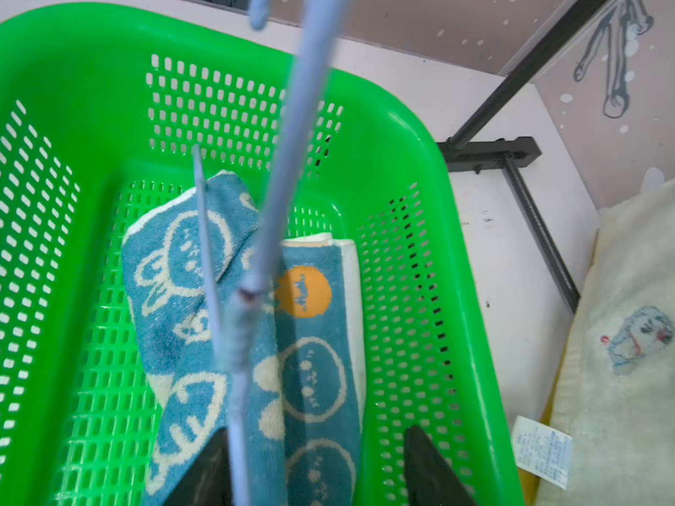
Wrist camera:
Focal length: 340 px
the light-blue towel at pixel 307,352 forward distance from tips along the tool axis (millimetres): 118
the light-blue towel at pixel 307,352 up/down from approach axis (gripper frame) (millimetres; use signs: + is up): -77
